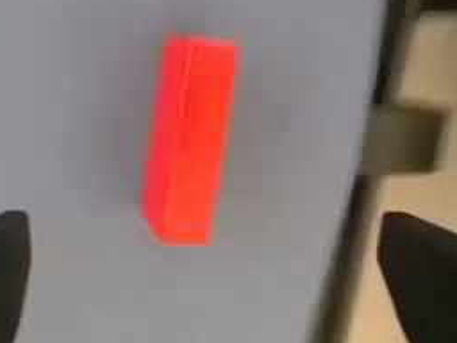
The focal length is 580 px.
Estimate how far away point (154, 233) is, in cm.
18.7
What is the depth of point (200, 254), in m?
0.208
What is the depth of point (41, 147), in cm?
18.9
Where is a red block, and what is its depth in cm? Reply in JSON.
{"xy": [190, 140], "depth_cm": 17.6}
